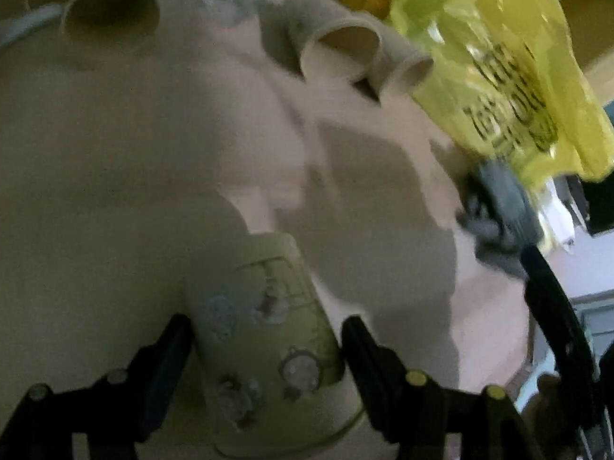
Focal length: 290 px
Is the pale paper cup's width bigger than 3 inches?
nope

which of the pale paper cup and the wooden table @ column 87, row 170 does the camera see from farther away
the wooden table

